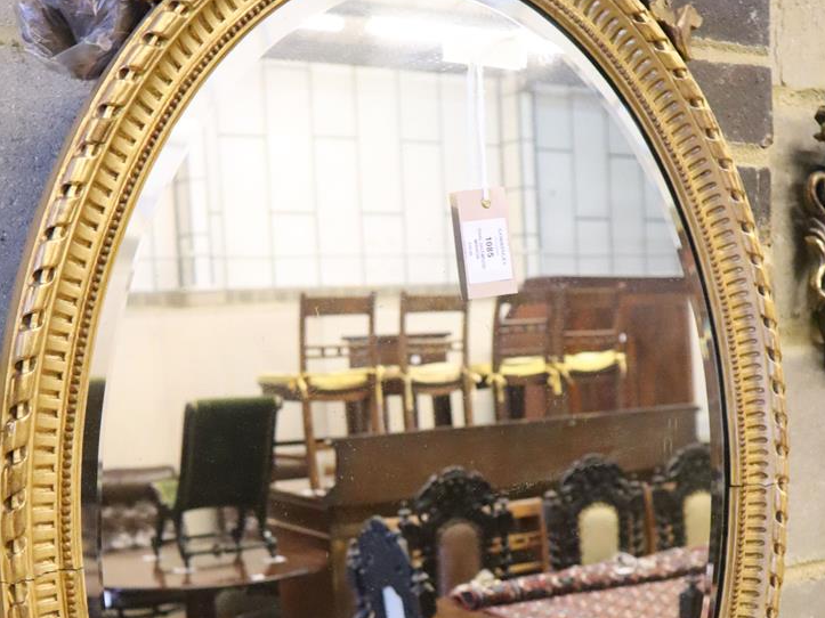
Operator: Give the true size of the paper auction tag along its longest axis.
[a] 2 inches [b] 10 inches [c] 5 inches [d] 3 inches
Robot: [d] 3 inches
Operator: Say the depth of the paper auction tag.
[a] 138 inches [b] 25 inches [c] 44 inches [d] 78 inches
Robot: [c] 44 inches
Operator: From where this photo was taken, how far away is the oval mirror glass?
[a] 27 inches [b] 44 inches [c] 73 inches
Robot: [b] 44 inches
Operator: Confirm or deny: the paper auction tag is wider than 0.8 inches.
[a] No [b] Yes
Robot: [b] Yes
